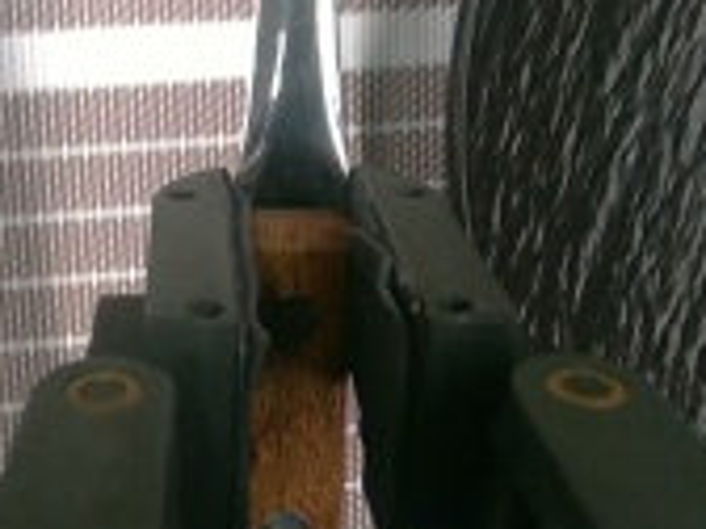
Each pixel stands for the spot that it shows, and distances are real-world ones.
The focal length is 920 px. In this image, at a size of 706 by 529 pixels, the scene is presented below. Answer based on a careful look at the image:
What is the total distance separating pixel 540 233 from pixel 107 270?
8.5 centimetres

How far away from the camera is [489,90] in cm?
16.9

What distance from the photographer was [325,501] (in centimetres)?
9.7

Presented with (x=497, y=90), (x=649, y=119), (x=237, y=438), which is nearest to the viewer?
(x=237, y=438)

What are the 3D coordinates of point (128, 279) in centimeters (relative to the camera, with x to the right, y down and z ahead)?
(-4.5, 0.3, 18.0)

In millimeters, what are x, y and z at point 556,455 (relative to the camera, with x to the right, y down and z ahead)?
(14, 13, 67)

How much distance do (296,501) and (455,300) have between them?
3.0cm

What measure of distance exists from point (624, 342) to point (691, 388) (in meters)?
0.02

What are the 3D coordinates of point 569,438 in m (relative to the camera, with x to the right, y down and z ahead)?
(0.015, 0.012, 0.069)

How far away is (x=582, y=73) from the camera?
181 mm

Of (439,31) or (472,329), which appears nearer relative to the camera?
(472,329)

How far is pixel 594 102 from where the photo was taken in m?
0.18

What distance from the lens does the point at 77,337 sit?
0.590 ft

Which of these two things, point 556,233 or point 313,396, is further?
point 556,233

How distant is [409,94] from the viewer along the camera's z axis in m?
0.19

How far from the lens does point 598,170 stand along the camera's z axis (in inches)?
7.42

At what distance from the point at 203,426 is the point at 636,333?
0.14 metres

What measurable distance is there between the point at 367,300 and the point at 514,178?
0.309 ft

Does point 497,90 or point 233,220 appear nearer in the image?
point 233,220

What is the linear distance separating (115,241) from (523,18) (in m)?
0.09

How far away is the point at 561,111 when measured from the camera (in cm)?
18.1

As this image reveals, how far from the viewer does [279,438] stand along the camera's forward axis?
9.6cm

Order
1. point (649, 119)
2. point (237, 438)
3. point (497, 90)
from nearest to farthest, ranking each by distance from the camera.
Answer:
point (237, 438) < point (497, 90) < point (649, 119)
